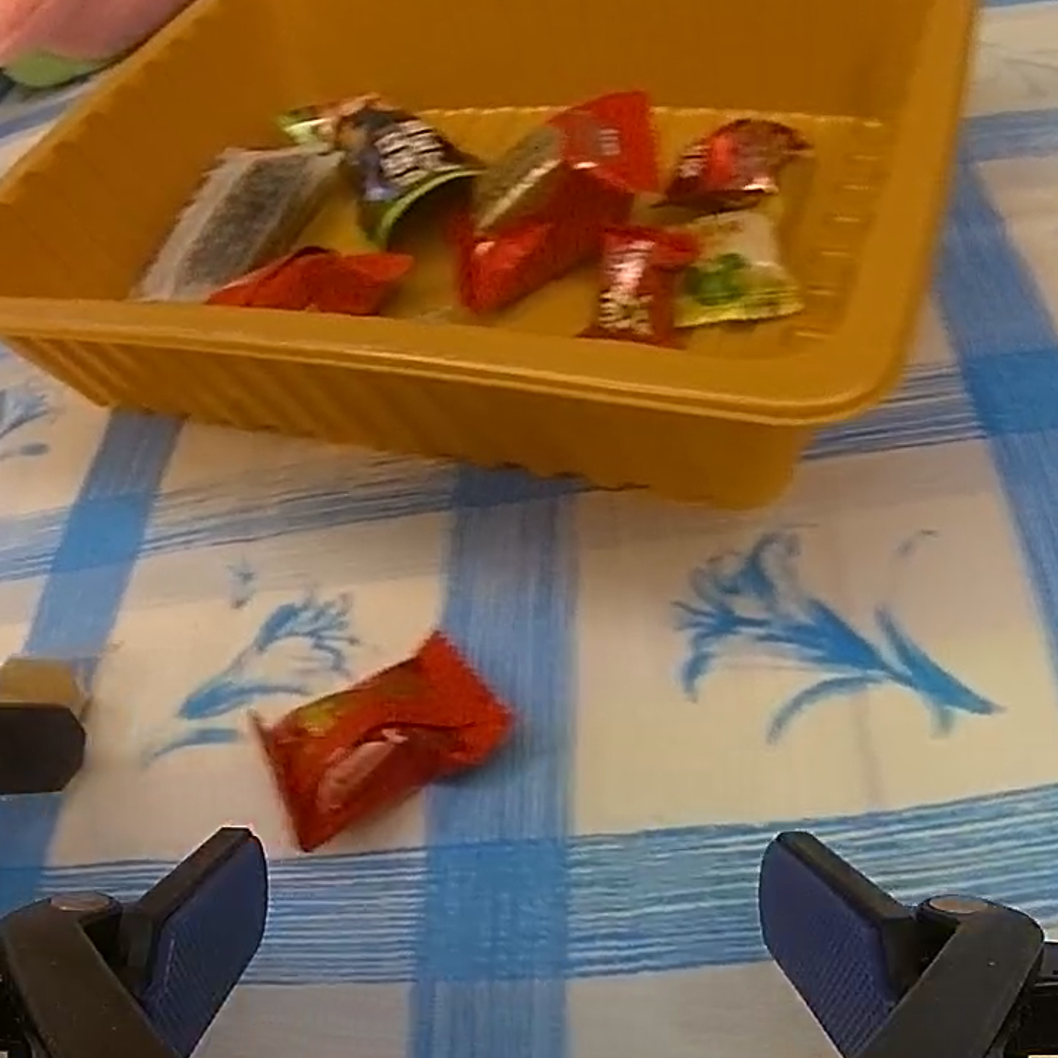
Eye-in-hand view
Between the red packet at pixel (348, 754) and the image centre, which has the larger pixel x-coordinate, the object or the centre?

the centre

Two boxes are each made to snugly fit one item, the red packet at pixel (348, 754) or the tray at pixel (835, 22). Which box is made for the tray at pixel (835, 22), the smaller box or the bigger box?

the bigger box

